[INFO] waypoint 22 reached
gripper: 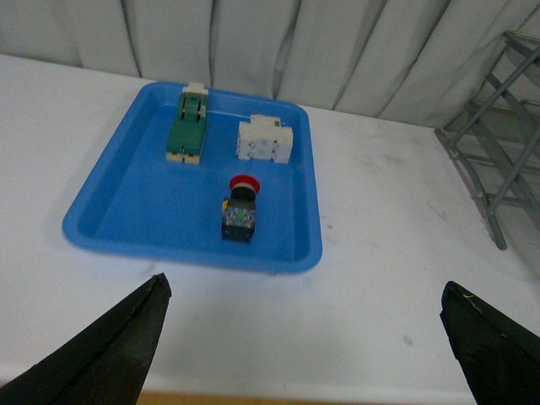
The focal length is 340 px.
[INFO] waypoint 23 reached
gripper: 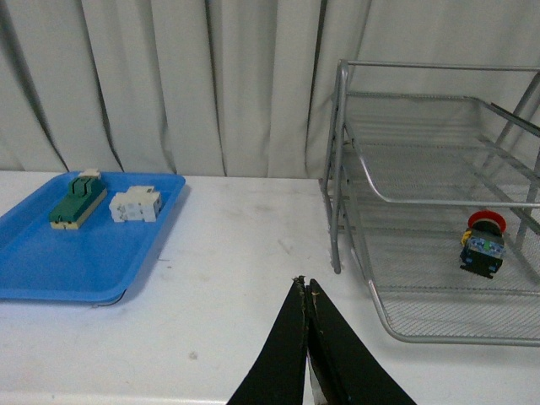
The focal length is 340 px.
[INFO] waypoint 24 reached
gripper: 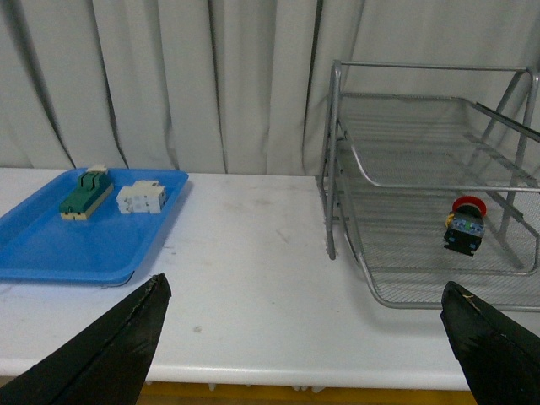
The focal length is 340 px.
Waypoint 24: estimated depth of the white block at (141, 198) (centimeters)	59.7
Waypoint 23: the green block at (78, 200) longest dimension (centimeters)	12.3
